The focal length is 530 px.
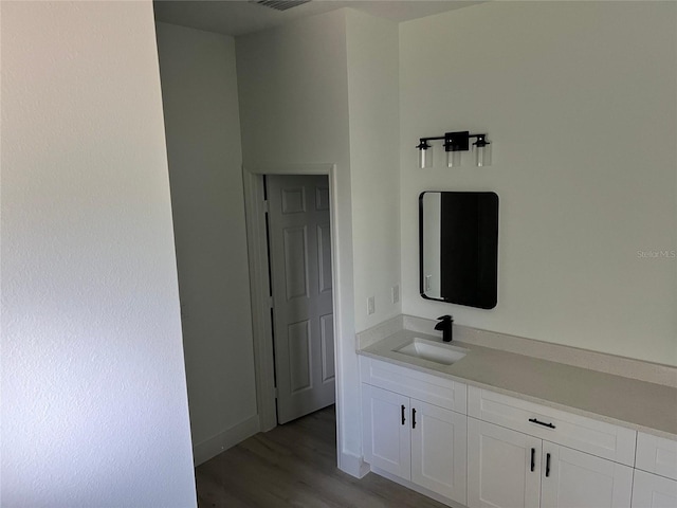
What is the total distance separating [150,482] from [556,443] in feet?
6.34

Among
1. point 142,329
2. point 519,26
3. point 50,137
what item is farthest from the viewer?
point 519,26

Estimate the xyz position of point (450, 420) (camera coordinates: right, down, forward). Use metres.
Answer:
(0.62, 0.93, 2.95)

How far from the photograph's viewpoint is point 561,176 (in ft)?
9.37

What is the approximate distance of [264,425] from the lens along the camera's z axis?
159 inches

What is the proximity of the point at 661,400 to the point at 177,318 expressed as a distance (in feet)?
7.48

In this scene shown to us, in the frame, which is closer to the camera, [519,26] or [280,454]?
[519,26]

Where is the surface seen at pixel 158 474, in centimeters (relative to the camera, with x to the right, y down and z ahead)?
(-52, 63, 153)

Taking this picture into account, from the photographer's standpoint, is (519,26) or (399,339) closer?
(519,26)

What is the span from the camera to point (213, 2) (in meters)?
2.80

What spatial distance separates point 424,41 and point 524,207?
1.18 meters

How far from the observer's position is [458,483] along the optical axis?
2.97 metres

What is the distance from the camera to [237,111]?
3623mm

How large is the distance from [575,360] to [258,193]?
228 centimetres

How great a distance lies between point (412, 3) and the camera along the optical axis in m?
2.94

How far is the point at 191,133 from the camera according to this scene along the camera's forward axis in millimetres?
3387

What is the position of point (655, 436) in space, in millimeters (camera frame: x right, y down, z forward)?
(1357, 782, 2275)

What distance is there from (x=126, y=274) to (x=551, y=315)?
240cm

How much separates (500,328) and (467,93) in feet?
4.65

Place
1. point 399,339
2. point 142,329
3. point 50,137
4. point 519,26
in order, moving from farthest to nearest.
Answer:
point 399,339 → point 519,26 → point 142,329 → point 50,137

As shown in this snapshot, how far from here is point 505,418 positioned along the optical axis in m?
2.73

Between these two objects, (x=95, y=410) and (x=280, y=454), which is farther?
(x=280, y=454)

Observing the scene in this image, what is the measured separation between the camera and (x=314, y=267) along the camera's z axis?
13.9 ft
